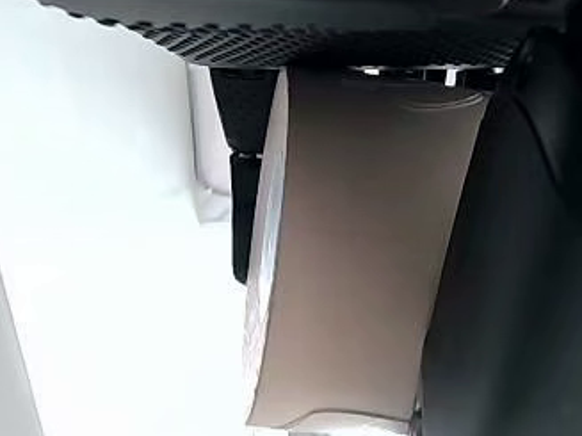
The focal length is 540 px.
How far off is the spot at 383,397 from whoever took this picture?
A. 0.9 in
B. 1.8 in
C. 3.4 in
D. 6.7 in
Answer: C
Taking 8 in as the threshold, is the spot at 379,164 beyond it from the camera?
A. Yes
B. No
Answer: B
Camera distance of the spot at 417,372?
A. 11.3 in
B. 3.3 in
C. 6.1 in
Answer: B
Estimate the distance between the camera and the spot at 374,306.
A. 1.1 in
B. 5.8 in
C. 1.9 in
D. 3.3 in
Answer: D
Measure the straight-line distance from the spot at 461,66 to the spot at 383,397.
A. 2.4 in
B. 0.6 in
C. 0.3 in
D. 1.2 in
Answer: A
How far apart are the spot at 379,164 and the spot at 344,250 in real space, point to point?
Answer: 0.6 in
